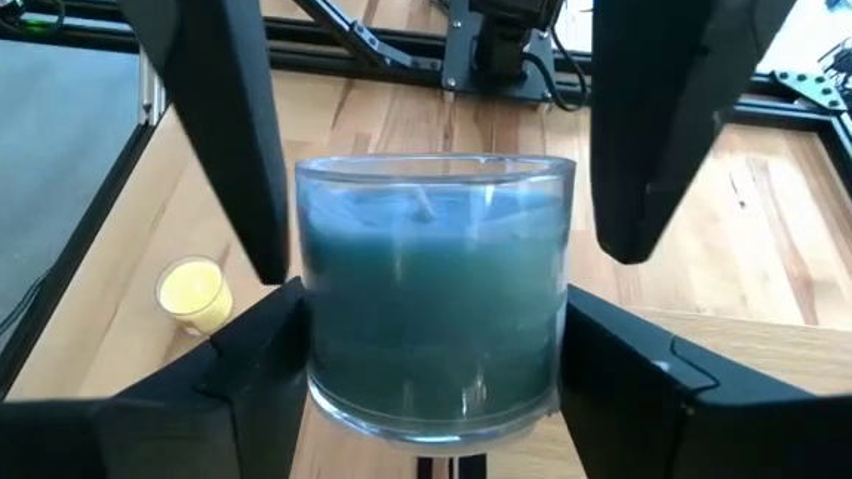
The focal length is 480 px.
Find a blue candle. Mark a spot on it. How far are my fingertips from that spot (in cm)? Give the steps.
Where the fingertips would meet: pixel (433, 294), depth ≈ 10.9 cm
Blue candle: pixel (434, 249), depth ≈ 6.9 cm
Ahead = object depth − fingertip depth = 6.9 − 10.9 = -4.0 cm
Right of the fingertips ≈ -0.4 cm
Down from the fingertips ≈ -1.3 cm
Distance = √(ahead² + right² + down²) = √((-4.0)² + (-0.4)² + (-1.3)²) = 4.2 cm
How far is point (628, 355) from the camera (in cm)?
7.0
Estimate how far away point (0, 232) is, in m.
1.376
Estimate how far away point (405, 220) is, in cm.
6.9
